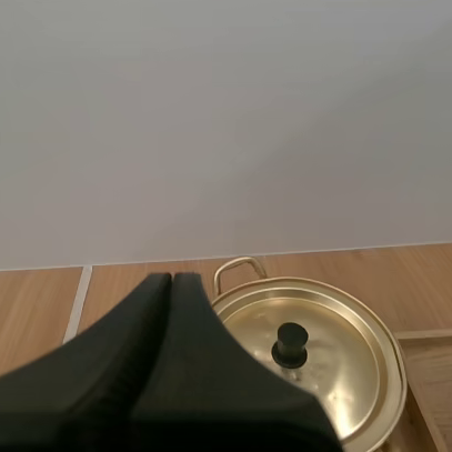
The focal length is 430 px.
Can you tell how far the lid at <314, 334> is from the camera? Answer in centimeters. 35.0 cm.
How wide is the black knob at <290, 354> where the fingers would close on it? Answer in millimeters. 22 mm.
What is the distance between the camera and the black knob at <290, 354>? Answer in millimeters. 318 mm.
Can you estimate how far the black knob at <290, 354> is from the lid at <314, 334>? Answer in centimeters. 4.1 cm.
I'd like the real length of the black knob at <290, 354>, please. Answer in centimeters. 3.2 cm.
